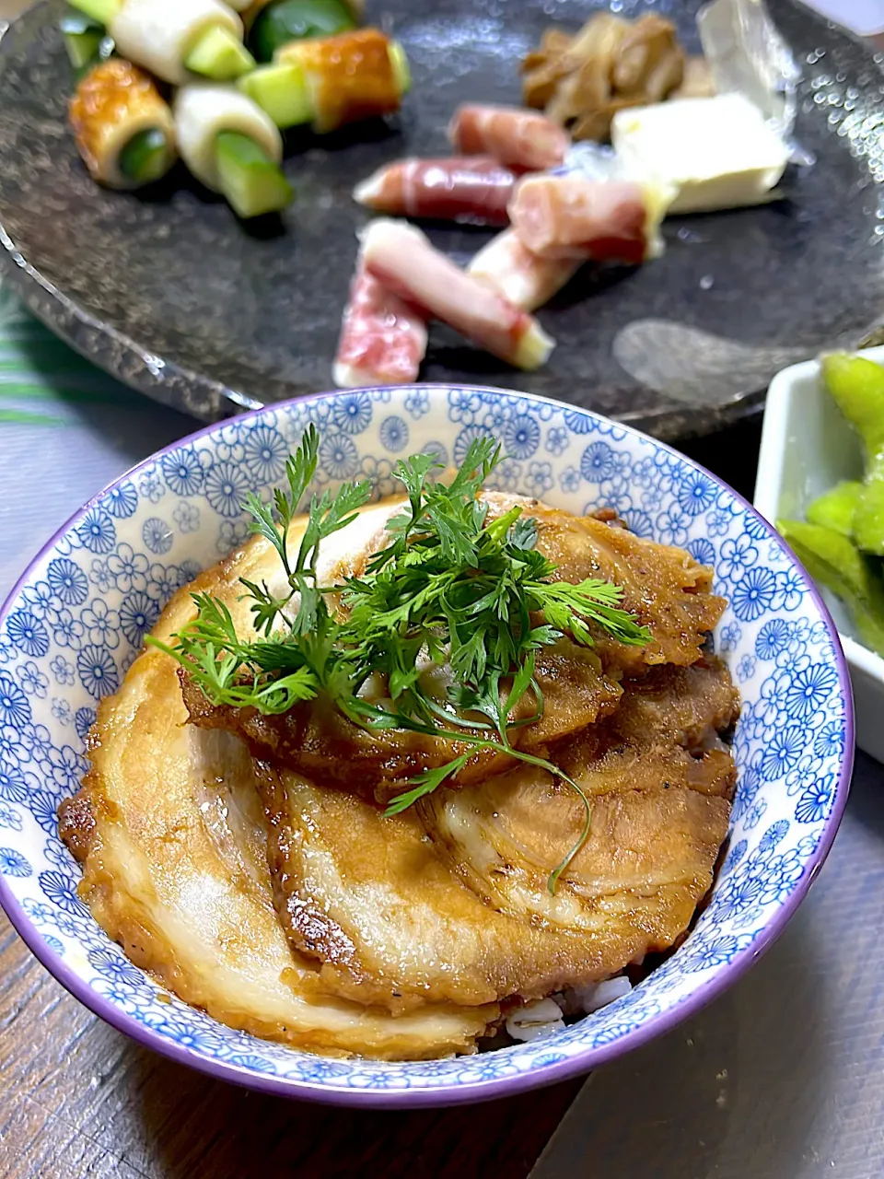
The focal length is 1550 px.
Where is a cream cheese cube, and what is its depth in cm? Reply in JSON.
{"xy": [703, 151], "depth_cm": 34.3}
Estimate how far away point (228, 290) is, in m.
0.320
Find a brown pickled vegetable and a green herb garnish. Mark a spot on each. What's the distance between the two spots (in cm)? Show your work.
Brown pickled vegetable: pixel (605, 72), depth ≈ 36.0 cm
Green herb garnish: pixel (407, 617), depth ≈ 20.7 cm
Offset across the image ≈ 13.0 cm
Depth offset = 36.0 - 20.7 = 15.3 cm
Straight-line distance = √(offset across the image² + depth offset²) = √(13.0² + 15.3²) = 20.1 cm
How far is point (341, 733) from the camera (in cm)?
20.5
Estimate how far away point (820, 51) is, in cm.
37.1
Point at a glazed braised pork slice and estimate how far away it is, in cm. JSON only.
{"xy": [213, 872], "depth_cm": 20.9}
